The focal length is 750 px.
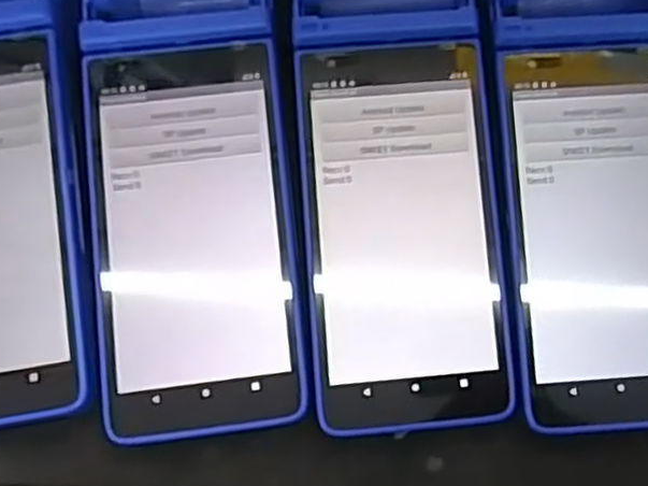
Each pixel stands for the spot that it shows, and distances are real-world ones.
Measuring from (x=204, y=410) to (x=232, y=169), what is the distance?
0.099m

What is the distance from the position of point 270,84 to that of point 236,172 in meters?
0.041

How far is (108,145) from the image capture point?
0.337 metres

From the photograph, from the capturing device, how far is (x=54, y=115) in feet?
1.127

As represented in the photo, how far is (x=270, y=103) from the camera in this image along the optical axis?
0.330 m

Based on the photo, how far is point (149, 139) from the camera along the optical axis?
33.6 cm

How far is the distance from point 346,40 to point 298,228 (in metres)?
0.084

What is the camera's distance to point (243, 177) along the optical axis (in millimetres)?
327

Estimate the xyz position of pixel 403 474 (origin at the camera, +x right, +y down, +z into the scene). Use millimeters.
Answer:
(34, 96, 308)

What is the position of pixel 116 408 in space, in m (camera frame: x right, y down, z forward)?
(-0.079, 0.066, 0.317)

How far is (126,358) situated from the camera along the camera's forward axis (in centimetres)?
32.1

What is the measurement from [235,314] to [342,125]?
90mm

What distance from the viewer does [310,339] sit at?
31.1 cm

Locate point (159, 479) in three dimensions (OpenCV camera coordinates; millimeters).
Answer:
(-65, 98, 328)

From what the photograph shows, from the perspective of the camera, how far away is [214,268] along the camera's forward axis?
12.70 inches

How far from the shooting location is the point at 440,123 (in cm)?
31.8

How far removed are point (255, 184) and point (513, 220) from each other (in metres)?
0.109

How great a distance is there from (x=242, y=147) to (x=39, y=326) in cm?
10.8
